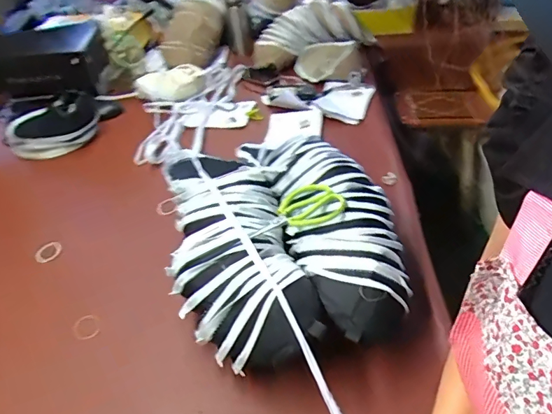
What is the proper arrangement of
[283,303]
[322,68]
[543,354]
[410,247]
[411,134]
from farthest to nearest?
[411,134], [322,68], [410,247], [283,303], [543,354]

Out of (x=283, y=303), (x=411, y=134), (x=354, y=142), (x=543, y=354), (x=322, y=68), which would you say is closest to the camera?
(x=543, y=354)

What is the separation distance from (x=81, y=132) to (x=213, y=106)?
1.178 ft

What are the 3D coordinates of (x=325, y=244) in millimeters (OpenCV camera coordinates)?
(78, 59, 681)

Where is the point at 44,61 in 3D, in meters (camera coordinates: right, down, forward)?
(-0.710, -0.449, 1.400)

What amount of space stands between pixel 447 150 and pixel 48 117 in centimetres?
127.3

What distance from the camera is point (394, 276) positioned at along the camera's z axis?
651 mm

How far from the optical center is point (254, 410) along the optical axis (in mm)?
654

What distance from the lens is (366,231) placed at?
0.678 meters

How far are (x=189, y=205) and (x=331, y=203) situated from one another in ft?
0.836

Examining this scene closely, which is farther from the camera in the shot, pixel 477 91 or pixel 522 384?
pixel 477 91

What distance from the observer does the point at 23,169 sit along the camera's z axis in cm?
120.6

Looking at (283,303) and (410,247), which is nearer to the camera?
(283,303)

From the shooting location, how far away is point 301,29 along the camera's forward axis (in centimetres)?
135.4

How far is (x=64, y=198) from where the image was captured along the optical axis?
4.070 ft

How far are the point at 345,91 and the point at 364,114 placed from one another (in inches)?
4.56

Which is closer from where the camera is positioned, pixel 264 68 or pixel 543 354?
pixel 543 354

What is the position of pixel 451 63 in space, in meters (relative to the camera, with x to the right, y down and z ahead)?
(0.633, -0.517, 1.526)

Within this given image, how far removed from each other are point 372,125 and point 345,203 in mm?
525

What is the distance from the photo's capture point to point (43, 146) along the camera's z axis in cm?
124.5

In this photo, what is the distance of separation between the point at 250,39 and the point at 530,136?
4.644 feet

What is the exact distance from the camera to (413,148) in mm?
1515

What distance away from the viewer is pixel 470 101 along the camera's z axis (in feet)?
5.066
